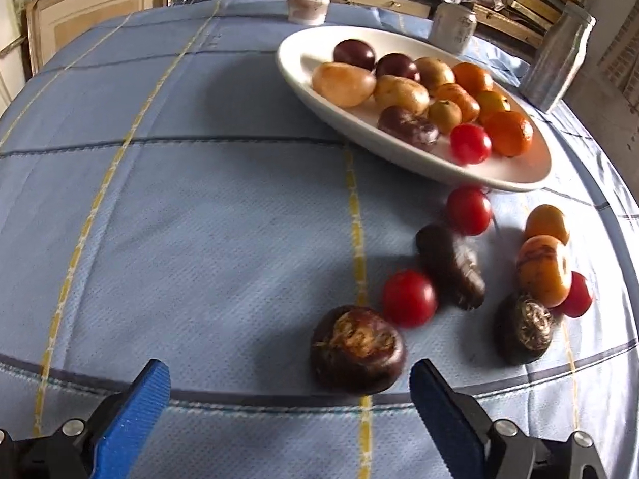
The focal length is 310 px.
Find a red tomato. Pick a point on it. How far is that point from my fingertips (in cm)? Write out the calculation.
Where the fingertips would meet: pixel (288, 360), depth ≈ 13.1 cm
Red tomato: pixel (407, 299), depth ≈ 12.9 cm
Ahead = object depth - fingertip depth = 12.9 - 13.1 = -0.2 cm
Right of the fingertips ≈ 5.2 cm
Down from the fingertips ≈ -2.5 cm
Total distance = sqrt(ahead^2 + right^2 + down^2) = sqrt((-0.2)^2 + 5.2^2 + (-2.5)^2) = 5.8 cm
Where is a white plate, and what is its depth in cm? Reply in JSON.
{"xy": [308, 48], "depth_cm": 23.2}
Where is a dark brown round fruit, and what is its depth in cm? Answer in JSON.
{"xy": [357, 350], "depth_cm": 11.7}
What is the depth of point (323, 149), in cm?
19.7
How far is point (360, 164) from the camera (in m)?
0.193
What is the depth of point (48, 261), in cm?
14.4
